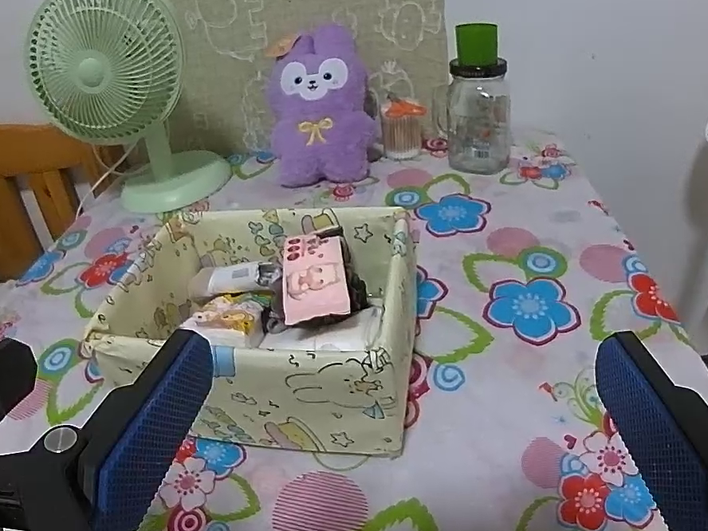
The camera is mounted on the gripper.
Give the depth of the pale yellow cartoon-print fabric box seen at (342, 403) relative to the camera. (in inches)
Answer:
It's about 9.7 inches away.
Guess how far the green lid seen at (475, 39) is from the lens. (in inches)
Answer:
I'd say 21.7 inches.
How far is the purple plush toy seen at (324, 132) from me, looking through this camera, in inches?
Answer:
I'd estimate 23.8 inches.
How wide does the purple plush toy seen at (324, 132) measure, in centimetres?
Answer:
I'd put it at 12.1 centimetres.
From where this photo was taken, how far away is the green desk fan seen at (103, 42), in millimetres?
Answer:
Roughly 451 millimetres from the viewpoint.
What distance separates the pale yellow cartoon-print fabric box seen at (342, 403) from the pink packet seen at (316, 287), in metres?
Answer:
I'd say 0.072 metres.
